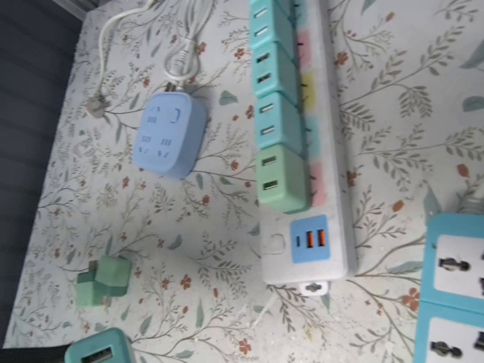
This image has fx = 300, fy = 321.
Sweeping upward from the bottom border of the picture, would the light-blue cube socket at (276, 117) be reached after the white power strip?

Yes.

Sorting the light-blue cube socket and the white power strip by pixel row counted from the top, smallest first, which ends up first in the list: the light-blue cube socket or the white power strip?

The light-blue cube socket.

